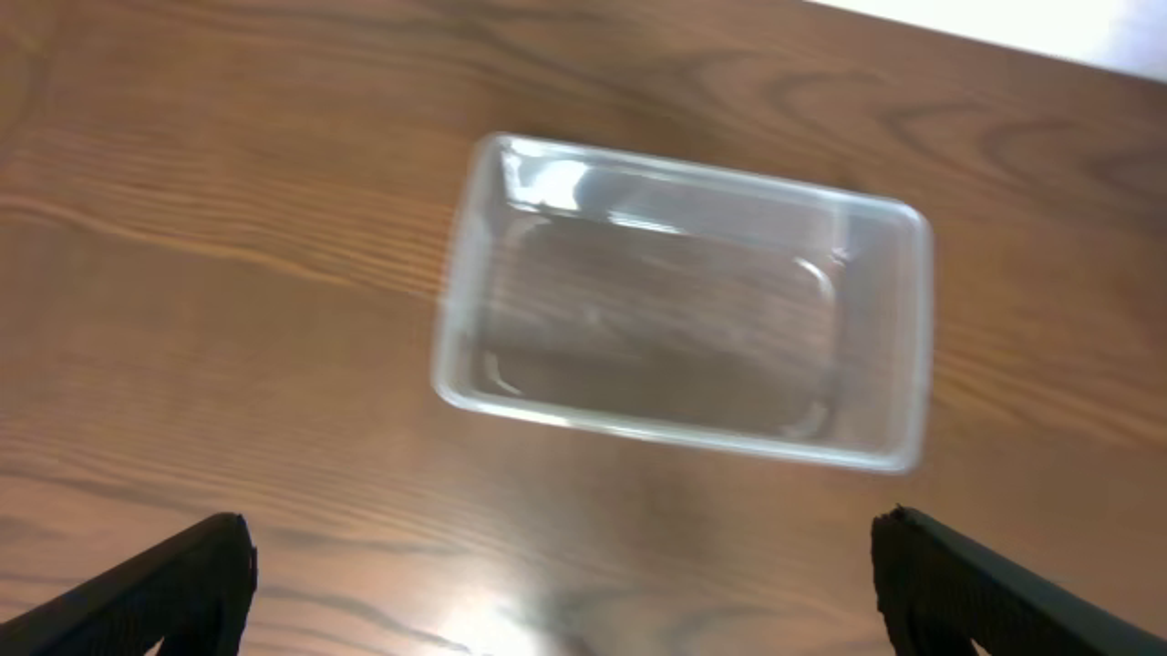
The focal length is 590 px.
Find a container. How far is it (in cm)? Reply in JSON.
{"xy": [686, 303], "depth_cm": 49.5}
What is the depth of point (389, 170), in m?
0.495
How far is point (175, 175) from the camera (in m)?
0.481
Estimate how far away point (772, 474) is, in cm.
47.7
